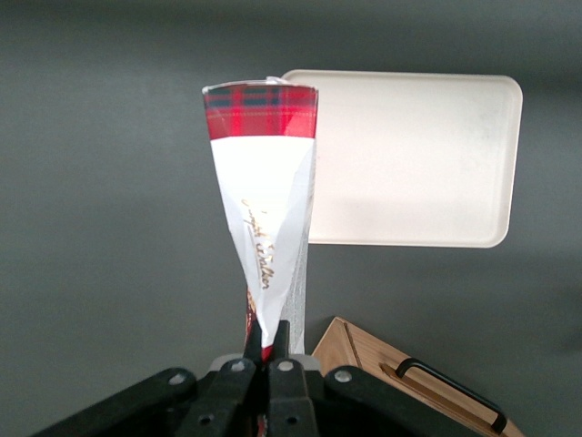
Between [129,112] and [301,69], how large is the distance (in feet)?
0.899

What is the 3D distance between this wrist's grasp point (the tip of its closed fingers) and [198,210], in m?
0.433

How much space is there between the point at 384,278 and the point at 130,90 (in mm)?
499

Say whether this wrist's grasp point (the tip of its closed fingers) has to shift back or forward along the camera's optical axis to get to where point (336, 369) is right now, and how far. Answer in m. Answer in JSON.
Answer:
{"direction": "back", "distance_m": 0.051}

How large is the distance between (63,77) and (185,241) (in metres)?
0.311

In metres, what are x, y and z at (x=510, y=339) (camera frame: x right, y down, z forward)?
(0.369, 0.197, 0.595)

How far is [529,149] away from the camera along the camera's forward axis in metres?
0.550

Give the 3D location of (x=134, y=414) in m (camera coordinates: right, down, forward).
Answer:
(-0.042, 0.051, 0.093)

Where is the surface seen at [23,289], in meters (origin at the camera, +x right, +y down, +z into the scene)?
(-0.453, 0.110, 0.587)

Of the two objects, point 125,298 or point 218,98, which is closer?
point 218,98

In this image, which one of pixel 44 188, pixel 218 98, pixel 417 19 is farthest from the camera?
pixel 44 188

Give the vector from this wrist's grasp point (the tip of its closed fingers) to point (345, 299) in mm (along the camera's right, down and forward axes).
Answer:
(97, 73, 423)

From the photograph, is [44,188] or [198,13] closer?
[198,13]

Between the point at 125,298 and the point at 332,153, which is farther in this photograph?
the point at 125,298

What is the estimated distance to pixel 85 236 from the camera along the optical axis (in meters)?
0.573

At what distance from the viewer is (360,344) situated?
20.89 inches

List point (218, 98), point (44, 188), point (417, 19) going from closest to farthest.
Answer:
point (218, 98) < point (417, 19) < point (44, 188)

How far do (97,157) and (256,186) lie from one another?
521mm

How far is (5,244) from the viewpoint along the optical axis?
57.6cm

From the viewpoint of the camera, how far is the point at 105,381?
0.610m

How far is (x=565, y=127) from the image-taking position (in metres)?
0.546

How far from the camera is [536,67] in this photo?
0.533 meters

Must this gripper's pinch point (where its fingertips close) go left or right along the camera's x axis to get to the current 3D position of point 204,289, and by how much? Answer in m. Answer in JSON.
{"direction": "left", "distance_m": 0.137}

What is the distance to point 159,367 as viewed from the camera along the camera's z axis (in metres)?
0.606

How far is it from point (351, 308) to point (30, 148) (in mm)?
575

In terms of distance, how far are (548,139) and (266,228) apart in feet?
1.958

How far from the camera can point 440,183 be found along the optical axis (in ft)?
1.831
